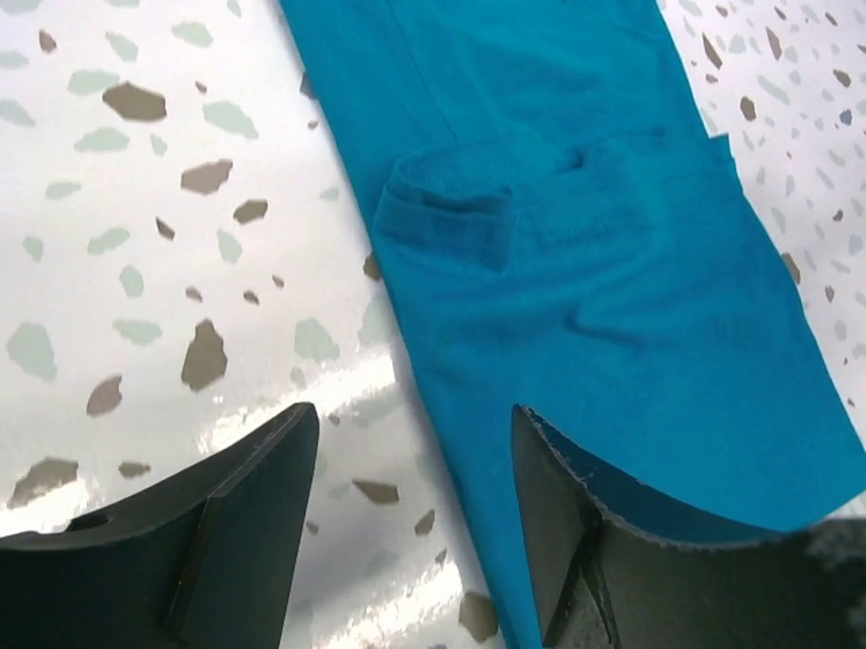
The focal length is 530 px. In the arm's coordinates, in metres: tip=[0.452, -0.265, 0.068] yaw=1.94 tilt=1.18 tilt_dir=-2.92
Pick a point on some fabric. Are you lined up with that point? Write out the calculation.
Fabric: at (585, 271)
Going straight down, the gripper lands at: (368, 436)
Offset right in the picture ~ 0.095 m
Offset up in the picture ~ 0.077 m
Picture right, in the arm's axes = (cos(yaw), sin(yaw)) = (cos(1.94), sin(1.94)) = (-0.361, 0.933)
Picture up, in the arm's axes = (-sin(yaw), cos(yaw)) = (-0.933, -0.361)
Move = offset right * picture right + offset up * picture up = 0.095 * (-0.361, 0.933) + 0.077 * (-0.933, -0.361) = (-0.106, 0.061) m
Target = tip + move = (0.452, -0.265) + (-0.106, 0.061) = (0.346, -0.204) m
Distance to move = sqrt((-0.106)**2 + 0.061**2) = 0.122 m
Lined up (within 0.02 m)? 0.122 >= 0.02, so no
